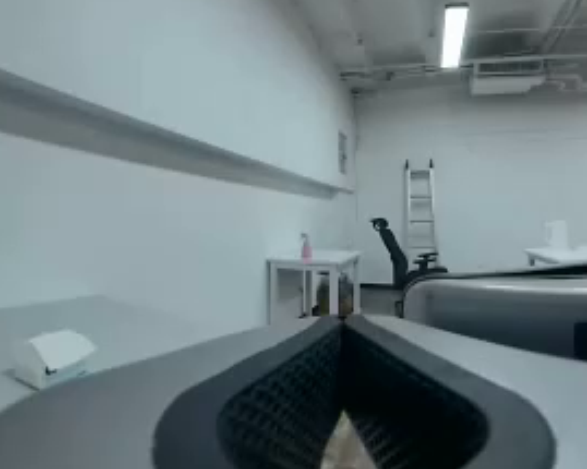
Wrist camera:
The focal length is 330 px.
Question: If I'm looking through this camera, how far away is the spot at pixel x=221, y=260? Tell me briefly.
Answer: 7.2 feet, roughly.

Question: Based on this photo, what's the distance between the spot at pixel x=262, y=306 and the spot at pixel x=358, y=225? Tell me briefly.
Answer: Straight line: 7.7 feet.

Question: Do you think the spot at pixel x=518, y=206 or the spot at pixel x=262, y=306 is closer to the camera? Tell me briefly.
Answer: The nearer one is the spot at pixel x=262, y=306.

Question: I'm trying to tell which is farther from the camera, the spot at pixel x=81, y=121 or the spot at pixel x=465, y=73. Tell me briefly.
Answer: The spot at pixel x=465, y=73 is deeper.

